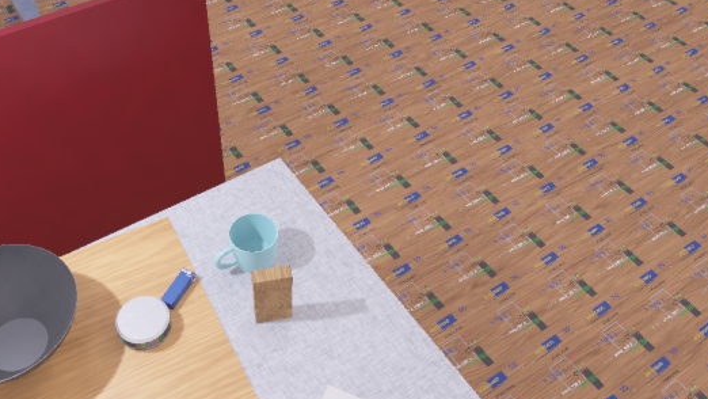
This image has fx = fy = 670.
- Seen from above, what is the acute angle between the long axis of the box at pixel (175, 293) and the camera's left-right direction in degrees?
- 66°
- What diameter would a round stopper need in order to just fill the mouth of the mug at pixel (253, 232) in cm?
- 8.0 centimetres
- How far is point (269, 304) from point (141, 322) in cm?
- 20.2 centimetres
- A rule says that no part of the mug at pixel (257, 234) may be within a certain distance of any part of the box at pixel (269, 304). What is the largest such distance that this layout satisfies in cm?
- 6.7 centimetres
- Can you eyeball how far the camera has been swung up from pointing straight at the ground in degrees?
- 39°
